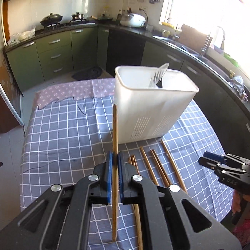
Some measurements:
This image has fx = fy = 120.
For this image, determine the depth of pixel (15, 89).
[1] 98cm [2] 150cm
1
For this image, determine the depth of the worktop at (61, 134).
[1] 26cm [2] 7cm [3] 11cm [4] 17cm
1
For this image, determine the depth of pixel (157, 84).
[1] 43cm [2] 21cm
2
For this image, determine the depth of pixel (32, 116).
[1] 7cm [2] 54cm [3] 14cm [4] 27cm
4
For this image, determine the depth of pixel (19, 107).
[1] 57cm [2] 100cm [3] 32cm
2
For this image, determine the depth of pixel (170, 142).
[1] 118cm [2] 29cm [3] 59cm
2
